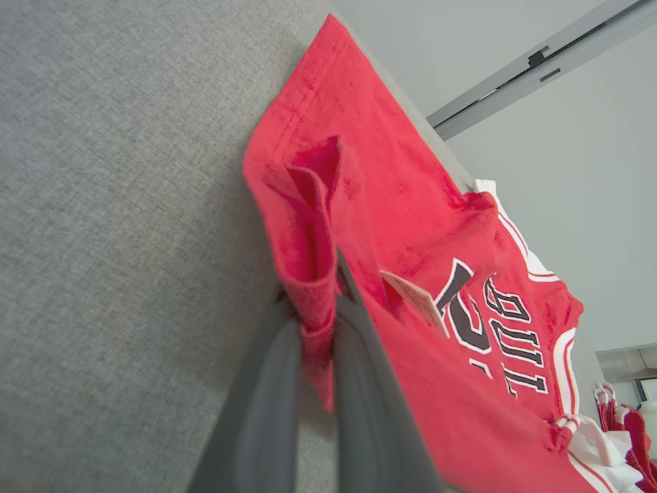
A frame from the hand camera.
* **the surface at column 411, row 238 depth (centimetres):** 21.1
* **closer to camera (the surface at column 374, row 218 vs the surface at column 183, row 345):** surface at column 183, row 345
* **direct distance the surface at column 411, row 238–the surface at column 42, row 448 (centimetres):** 19.1
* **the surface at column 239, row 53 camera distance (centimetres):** 17.0
